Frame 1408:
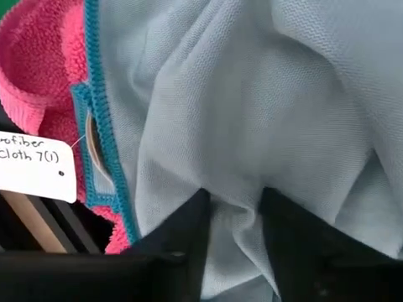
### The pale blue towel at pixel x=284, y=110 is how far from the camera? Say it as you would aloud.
one hundred three millimetres

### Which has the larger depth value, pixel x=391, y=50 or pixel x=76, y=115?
pixel x=76, y=115

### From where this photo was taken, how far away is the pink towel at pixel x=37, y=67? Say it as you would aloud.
one hundred fourteen millimetres

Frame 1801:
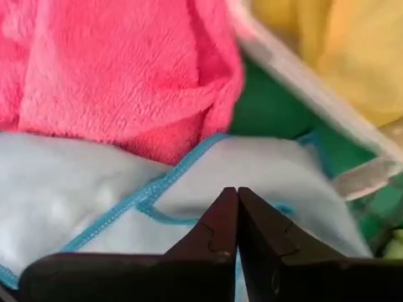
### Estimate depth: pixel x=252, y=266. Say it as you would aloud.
seventy-seven millimetres

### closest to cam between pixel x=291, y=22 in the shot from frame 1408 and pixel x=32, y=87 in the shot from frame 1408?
pixel x=291, y=22 in the shot from frame 1408

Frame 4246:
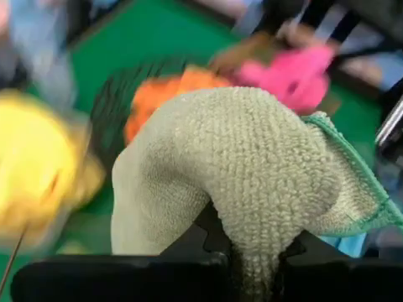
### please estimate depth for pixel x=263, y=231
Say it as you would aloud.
seventy millimetres

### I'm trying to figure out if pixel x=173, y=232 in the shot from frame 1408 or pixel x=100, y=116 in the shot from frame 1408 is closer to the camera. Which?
pixel x=173, y=232 in the shot from frame 1408

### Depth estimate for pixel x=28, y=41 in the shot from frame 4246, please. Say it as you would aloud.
three hundred eighty millimetres

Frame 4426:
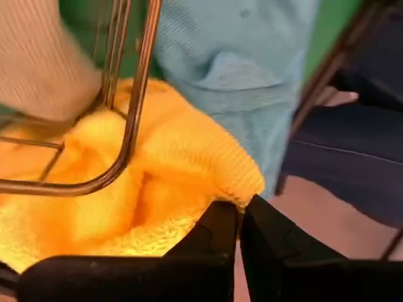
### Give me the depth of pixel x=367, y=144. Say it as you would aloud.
four hundred eighty-three millimetres

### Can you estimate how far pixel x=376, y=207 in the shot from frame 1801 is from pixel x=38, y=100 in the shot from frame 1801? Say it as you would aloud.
two hundred twenty-eight millimetres

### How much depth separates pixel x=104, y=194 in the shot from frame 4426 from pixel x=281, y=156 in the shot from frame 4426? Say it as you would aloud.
one hundred thirty-nine millimetres

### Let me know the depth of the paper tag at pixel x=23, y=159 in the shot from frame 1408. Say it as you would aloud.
one hundred thirty-one millimetres

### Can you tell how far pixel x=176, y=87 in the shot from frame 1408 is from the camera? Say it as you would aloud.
ninety-five millimetres

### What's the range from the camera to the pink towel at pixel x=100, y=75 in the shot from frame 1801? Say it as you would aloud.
one hundred thirty-eight millimetres

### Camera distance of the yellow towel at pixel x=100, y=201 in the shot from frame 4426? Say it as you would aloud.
one hundred thirty millimetres

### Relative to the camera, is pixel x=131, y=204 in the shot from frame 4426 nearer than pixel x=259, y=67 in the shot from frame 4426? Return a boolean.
true

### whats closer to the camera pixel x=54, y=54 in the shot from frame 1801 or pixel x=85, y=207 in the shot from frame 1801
pixel x=54, y=54 in the shot from frame 1801

